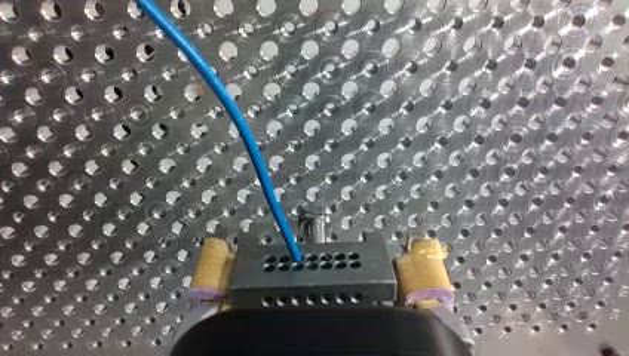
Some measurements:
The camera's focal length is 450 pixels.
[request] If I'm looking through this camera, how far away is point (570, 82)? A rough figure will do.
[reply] 23 centimeters
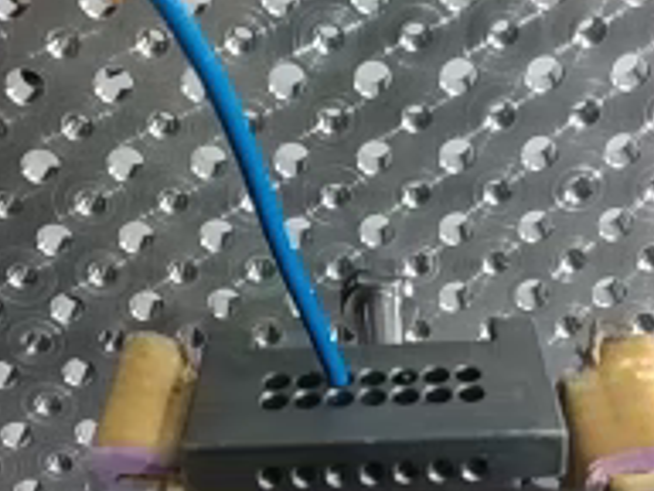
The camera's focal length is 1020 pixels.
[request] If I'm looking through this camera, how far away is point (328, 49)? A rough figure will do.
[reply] 23 centimeters
